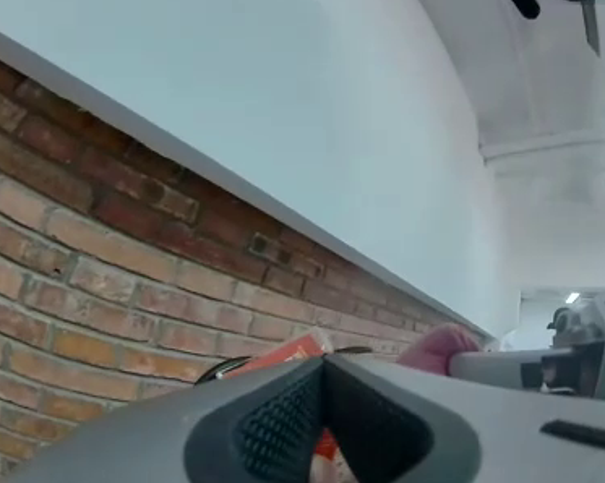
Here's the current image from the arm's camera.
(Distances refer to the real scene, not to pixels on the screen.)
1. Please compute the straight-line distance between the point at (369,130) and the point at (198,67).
Close to 43.9cm.
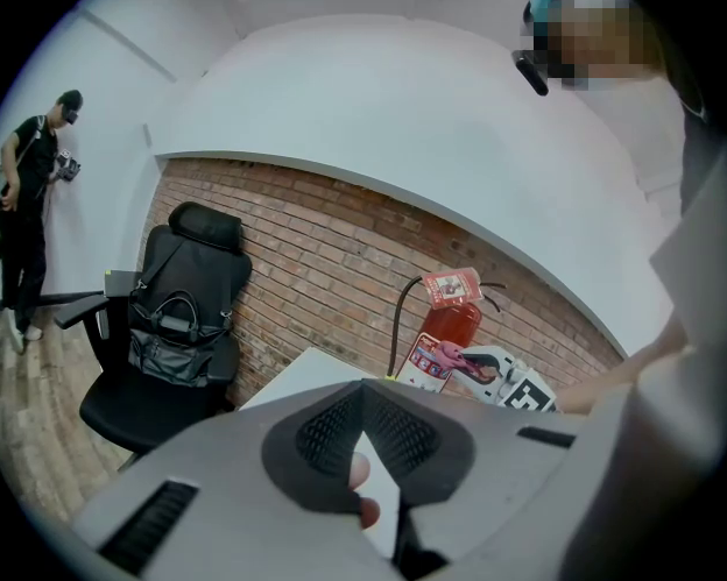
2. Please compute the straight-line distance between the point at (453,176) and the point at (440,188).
Close to 7.1cm.
